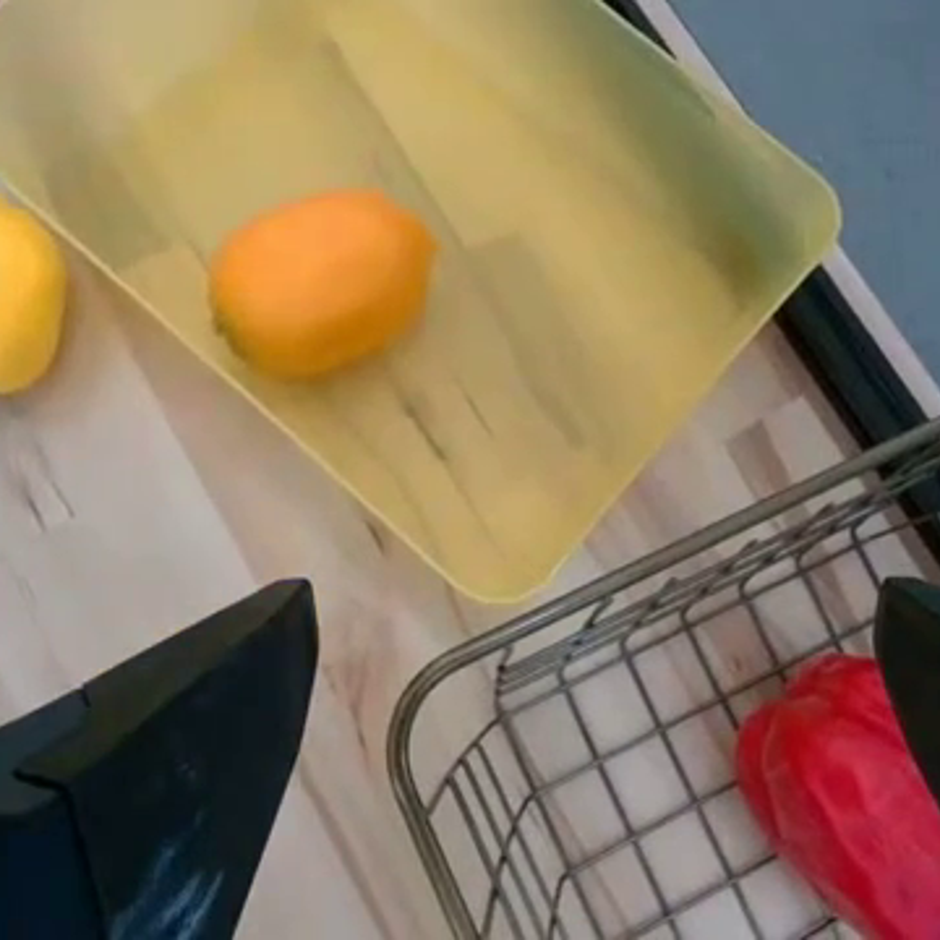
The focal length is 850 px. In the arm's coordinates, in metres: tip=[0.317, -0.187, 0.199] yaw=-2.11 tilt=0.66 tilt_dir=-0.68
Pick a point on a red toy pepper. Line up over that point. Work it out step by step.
Red toy pepper: pixel (831, 782)
Spot straight below the gripper: (499, 688)
Offset right in the picture: about 0.093 m
Offset up in the picture: about -0.027 m
Picture right, in the arm's axes = (cos(yaw), sin(yaw)) = (cos(-2.11), sin(-2.11)) = (-0.513, -0.858)
Picture up, in the arm's axes = (-sin(yaw), cos(yaw)) = (0.858, -0.513)
Move = offset right * picture right + offset up * picture up = 0.093 * (-0.513, -0.858) + (-0.027) * (0.858, -0.513) = (-0.071, -0.066) m
Target = tip + move = (0.317, -0.187) + (-0.071, -0.066) = (0.246, -0.253) m
Distance to move = sqrt((-0.071)^2 + (-0.066)^2) = 0.097 m
Lined up to begin with (within 0.02 m)? 0.097 >= 0.02, so no
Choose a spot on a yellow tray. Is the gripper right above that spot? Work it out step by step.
Yellow tray: pixel (633, 220)
Spot straight below the gripper: (499, 688)
Offset right in the picture: about 0.055 m
Offset up in the picture: about 0.189 m
Picture right, in the arm's axes = (cos(yaw), sin(yaw)) = (cos(-2.11), sin(-2.11)) = (-0.513, -0.858)
Picture up, in the arm's axes = (-sin(yaw), cos(yaw)) = (0.858, -0.513)
Move = offset right * picture right + offset up * picture up = 0.055 * (-0.513, -0.858) + 0.189 * (0.858, -0.513) = (0.134, -0.144) m
Target = tip + move = (0.317, -0.187) + (0.134, -0.144) = (0.451, -0.331) m
Distance to move = sqrt(0.134^2 + (-0.144)^2) = 0.197 m
Lined up (within 0.02 m)? 0.197 >= 0.02, so no
